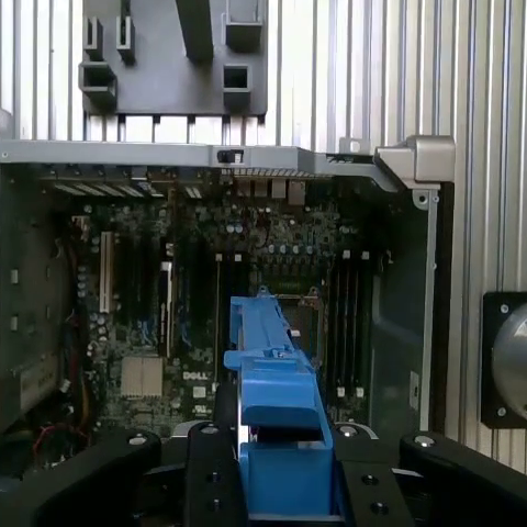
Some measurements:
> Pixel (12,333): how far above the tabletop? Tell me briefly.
Its height is 12.1 cm.
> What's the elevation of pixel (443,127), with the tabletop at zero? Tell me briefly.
Its height is 0.0 cm.
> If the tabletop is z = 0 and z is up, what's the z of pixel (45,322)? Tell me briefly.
It's 5.9 cm up.
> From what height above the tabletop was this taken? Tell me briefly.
It's 48.1 cm up.
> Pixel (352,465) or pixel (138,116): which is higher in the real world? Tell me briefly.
It's pixel (352,465).
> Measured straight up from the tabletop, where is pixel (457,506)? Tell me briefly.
Its height is 37.8 cm.
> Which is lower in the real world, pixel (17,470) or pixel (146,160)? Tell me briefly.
It's pixel (17,470).
